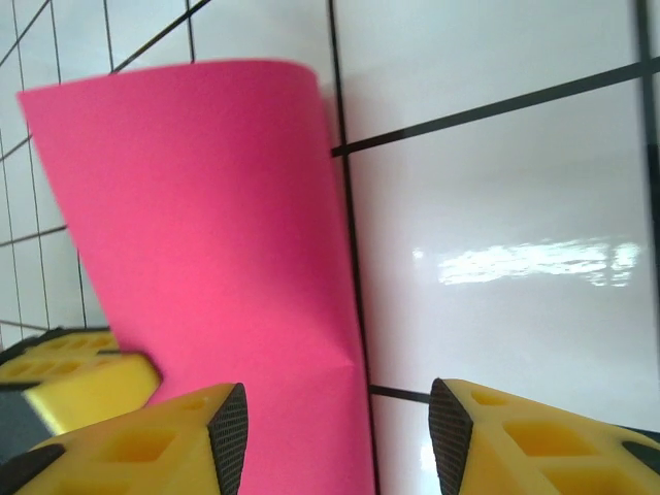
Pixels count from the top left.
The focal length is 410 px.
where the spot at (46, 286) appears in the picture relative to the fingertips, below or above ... above
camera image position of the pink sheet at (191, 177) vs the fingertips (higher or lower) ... higher
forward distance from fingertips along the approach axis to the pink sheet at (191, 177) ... 6.2 cm
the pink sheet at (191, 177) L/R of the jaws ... left
